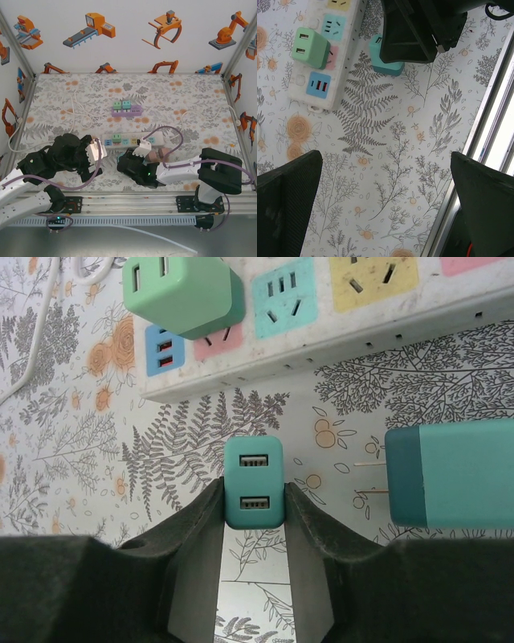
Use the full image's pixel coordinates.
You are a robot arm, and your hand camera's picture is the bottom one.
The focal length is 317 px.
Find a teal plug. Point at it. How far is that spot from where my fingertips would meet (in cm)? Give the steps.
Where the fingertips would meet: at (254, 489), depth ≈ 14.9 cm
Teal plug: at (253, 470), depth ≈ 13.5 cm
Forward = object depth - fingertip depth = 13.5 - 14.9 = -1.4 cm
Right of the fingertips ≈ 0.0 cm
Down from the fingertips ≈ -1.0 cm
Total distance = √(forward² + right² + down²) = √((-1.4)² + 0.0² + (-1.0)²) = 1.7 cm
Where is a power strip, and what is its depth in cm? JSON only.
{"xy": [362, 321], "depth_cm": 13.4}
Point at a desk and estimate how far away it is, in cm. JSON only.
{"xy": [96, 442], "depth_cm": 28.6}
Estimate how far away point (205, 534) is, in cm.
9.2
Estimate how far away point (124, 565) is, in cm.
4.4
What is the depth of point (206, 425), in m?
0.217
